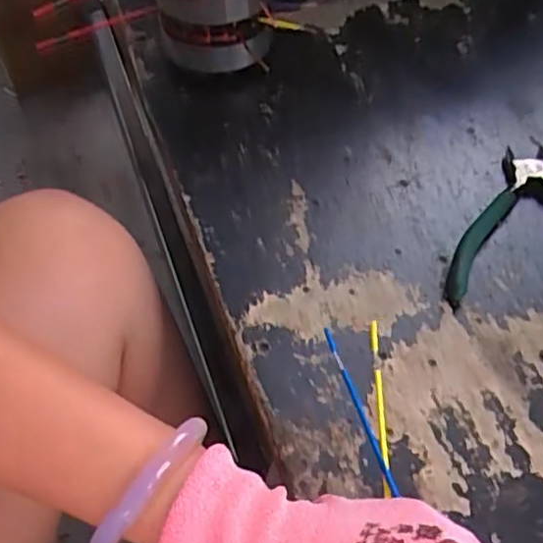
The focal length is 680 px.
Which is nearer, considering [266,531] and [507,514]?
[266,531]

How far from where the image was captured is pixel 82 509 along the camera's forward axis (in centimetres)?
26.3

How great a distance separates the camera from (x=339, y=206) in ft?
1.565

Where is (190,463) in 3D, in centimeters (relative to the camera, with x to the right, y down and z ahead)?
(-3.1, 7.5, 25.7)

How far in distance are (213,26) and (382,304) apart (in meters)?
0.253

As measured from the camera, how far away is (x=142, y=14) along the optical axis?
1.926 ft

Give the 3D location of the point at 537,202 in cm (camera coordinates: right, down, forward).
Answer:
(17.9, -4.3, 47.8)

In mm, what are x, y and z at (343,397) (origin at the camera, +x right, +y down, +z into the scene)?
(40, 72, 377)

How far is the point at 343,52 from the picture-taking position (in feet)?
1.935

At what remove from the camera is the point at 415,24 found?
24.15 inches

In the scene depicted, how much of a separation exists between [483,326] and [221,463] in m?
0.212

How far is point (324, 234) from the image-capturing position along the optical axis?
0.461 metres

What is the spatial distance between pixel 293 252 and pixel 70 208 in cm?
14.4

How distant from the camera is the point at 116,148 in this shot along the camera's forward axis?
1509 millimetres

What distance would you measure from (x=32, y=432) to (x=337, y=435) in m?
0.163

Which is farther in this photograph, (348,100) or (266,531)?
(348,100)

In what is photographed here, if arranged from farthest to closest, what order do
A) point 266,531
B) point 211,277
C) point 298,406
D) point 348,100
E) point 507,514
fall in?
point 348,100
point 211,277
point 298,406
point 507,514
point 266,531

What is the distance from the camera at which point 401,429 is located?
0.364 meters

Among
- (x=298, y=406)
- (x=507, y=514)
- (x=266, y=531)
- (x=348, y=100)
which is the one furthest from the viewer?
(x=348, y=100)

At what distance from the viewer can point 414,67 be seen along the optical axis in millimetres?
587

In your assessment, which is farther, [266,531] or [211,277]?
[211,277]

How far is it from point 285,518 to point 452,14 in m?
0.505
